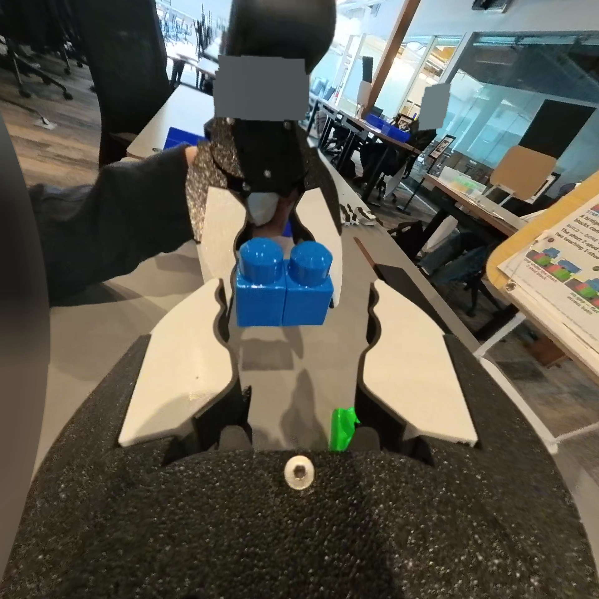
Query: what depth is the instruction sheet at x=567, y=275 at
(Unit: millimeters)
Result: 323mm.
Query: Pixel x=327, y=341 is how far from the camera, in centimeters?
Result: 39.0cm.
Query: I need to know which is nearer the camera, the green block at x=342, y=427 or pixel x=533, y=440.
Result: Pixel x=533, y=440.
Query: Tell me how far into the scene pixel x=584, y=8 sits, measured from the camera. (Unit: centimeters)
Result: 294.5cm.
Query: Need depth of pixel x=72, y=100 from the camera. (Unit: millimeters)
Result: 2525mm.
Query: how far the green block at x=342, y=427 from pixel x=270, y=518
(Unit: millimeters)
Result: 261mm.
